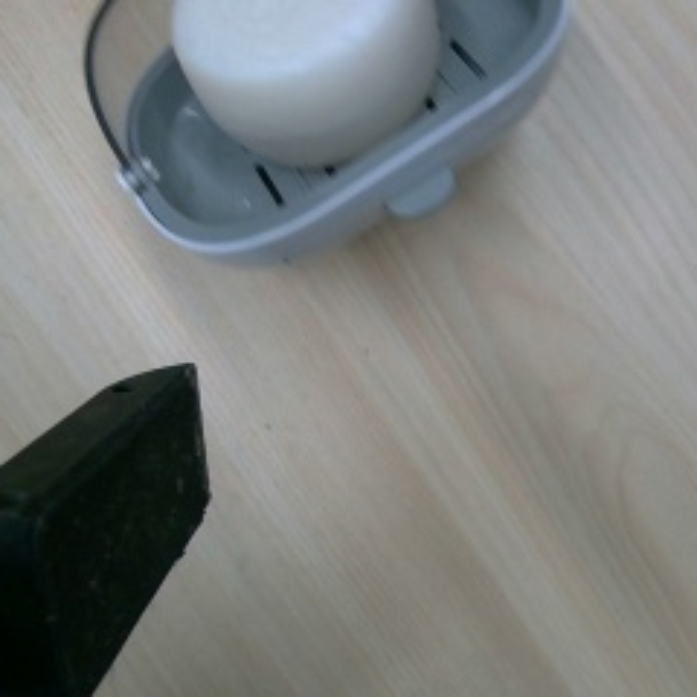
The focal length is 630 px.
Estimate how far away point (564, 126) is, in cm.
21.9
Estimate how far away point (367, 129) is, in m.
0.157
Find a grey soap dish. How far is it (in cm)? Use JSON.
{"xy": [222, 210], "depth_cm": 18.1}
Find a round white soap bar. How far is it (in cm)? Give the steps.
Pixel: (309, 71)
Edge pixels: (190, 82), (431, 82)
Apparent size = 431 - 190 = 241 px
Real size: about 5.9 cm
Depth = focal length * real size / apparent size = 630 * 5.9 / 241 = 15.4 cm
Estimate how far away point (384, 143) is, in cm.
16.1
